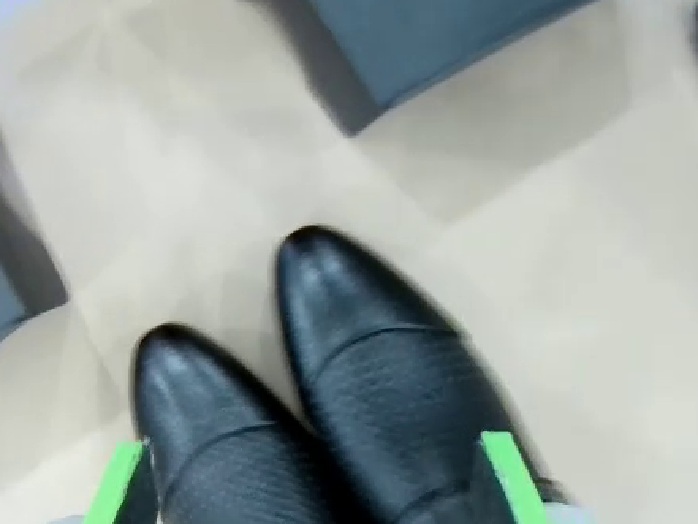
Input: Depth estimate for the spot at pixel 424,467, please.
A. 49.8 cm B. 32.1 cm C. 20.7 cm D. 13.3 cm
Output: C. 20.7 cm
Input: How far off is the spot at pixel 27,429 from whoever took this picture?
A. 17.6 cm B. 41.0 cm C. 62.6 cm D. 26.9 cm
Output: D. 26.9 cm
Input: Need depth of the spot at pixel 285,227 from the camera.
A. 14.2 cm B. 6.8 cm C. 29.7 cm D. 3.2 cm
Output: C. 29.7 cm
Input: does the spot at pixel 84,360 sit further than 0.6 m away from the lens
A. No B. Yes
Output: A. No
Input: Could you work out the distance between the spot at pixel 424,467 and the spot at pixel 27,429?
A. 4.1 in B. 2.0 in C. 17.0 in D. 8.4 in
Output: D. 8.4 in
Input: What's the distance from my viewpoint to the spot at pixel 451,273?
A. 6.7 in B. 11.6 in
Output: B. 11.6 in
